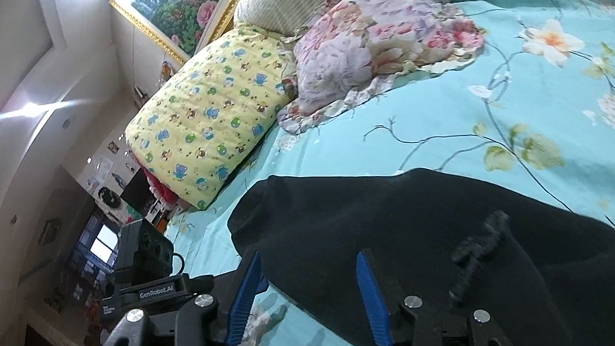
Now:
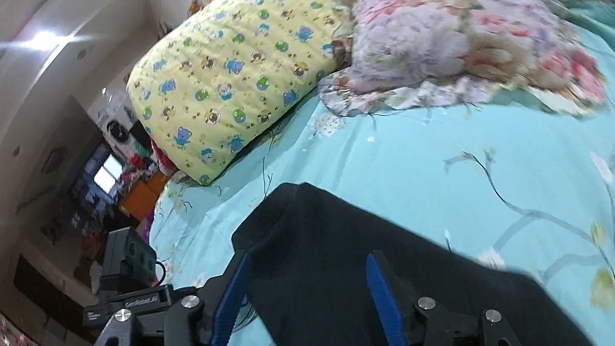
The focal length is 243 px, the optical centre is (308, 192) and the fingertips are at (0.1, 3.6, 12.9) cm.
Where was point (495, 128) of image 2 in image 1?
[397, 102]
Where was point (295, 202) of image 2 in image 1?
[267, 188]
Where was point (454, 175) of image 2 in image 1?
[369, 140]
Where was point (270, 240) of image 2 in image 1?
[253, 218]
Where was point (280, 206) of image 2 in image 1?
[258, 193]
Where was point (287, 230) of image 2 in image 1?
[265, 209]
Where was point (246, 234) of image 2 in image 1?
[236, 217]
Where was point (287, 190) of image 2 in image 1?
[262, 183]
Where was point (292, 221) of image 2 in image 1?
[266, 201]
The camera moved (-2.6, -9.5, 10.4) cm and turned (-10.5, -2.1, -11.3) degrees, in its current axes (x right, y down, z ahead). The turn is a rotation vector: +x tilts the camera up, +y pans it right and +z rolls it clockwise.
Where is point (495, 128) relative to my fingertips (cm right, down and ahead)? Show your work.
Match in image 1: (397, 102)
Lens distortion: too large to triangulate
Depth by eye ≈ 19.7 cm
Right of the camera ≈ 20.3 cm
Down from the camera ≈ -6.8 cm
From the fingertips = (right, down, depth) − fingertips = (20.3, -6.8, 19.7) − (0.1, 3.6, 12.9) = (20.2, -10.4, 6.8) cm
Is that point where the fingertips would close? no
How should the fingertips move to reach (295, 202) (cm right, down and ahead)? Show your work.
Match in image 1: (267, 188)
Lens distortion: small
Without the rotation = (267, 188) rotated by (10.5, 2.1, 11.3) degrees = (281, 136)
Shift in y = 136 − 202 = -66 px
Pixels from centre = 136 − 192 = -56 px
Depth = (focal length × move down − pixels from centre × move ahead) / shift = (243 × (-9.5) − (-56) × 10.4) / (-66) = (-2308.5 − (-582.4)) / (-66) = -1726.1 / (-66) = 26.2 cm
Right of the camera = (x − centre x) × depth / focal length = (295 − 308) × 26.2 / 243 = -1.4 cm
Down from the camera = (y − centre y) × depth / focal length = (202 − 192) × 26.2 / 243 = 1.1 cm
From the fingertips = (right, down, depth) − fingertips = (-1.4, 1.1, 26.2) − (0.1, 3.6, 12.9) = (-1.5, -2.5, 13.3) cm
Is that point where the fingertips would close? no
